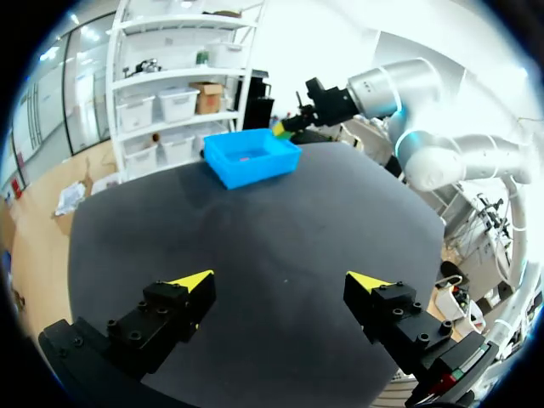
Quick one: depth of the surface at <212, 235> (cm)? 30.8 cm
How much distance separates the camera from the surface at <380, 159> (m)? 2.791 m
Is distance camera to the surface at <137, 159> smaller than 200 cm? yes
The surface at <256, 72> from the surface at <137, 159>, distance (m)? 1.434 m
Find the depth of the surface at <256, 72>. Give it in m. 1.486 m
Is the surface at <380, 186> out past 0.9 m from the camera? no
